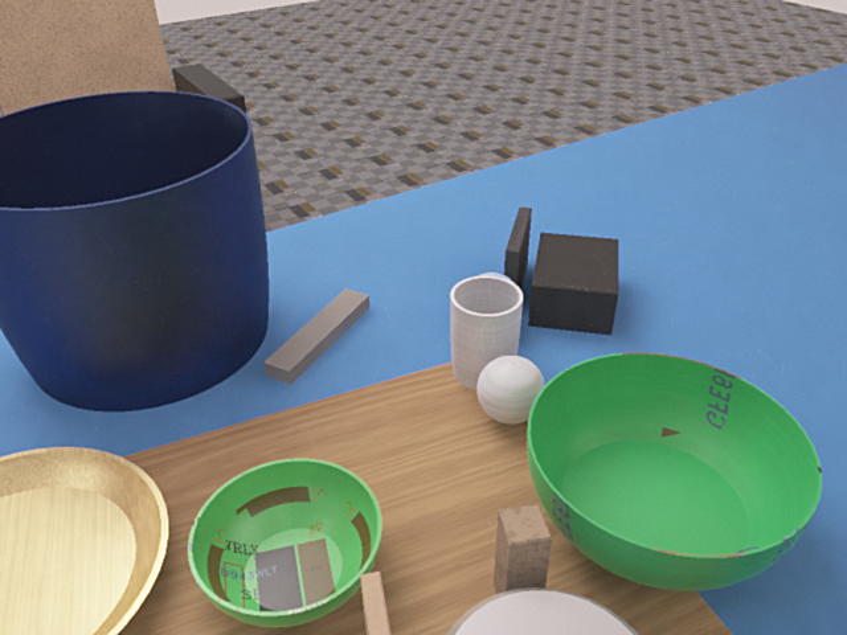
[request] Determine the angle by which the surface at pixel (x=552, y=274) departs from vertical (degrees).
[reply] 90
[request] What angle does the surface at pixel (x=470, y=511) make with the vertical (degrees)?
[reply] 90
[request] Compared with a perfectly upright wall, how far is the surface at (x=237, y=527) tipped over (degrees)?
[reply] 42
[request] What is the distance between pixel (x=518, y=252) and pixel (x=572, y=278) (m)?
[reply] 0.04
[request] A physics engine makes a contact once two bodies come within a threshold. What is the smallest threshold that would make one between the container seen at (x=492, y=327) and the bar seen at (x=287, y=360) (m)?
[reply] 0.08
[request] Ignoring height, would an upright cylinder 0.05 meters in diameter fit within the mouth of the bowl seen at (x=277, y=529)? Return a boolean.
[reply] true
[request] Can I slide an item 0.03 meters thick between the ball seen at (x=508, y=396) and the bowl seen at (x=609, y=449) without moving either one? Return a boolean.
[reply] false
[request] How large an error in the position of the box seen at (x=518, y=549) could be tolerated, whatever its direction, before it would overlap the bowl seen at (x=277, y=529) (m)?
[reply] 0.05
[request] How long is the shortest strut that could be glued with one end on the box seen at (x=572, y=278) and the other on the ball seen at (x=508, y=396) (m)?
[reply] 0.07
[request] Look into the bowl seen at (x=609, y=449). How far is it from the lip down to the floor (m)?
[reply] 0.04
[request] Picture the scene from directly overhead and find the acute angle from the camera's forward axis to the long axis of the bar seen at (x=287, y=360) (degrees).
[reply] 29
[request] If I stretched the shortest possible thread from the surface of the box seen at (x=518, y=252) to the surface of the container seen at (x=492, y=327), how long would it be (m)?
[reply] 0.05
